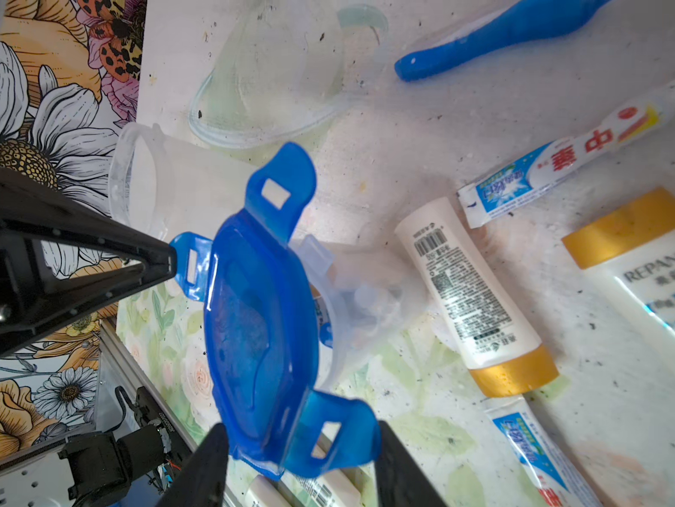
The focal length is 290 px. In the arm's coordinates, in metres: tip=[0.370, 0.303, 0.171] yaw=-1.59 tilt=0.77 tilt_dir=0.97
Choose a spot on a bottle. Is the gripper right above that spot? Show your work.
Bottle: at (504, 353)
Going straight down, the gripper lands at: (431, 330)
Error right in the image ≈ 0.046 m
Error up in the image ≈ 0.000 m
Image right, in the arm's axes = (cos(yaw), sin(yaw)) = (cos(-1.59), sin(-1.59)) = (-0.019, -1.000)
Image up, in the arm's axes = (-sin(yaw), cos(yaw)) = (1.000, -0.019)
Move = error right × image right + error up × image up = 0.046 × (-0.019, -1.000) + 0.000 × (1.000, -0.019) = (-0.001, -0.046) m
Target = tip + move = (0.370, 0.303) + (-0.001, -0.046) = (0.369, 0.257) m
Distance to move = √((-0.001)² + (-0.046)²) = 0.046 m
Lined up (within 0.02 m)? 0.046 ≥ 0.02, so no
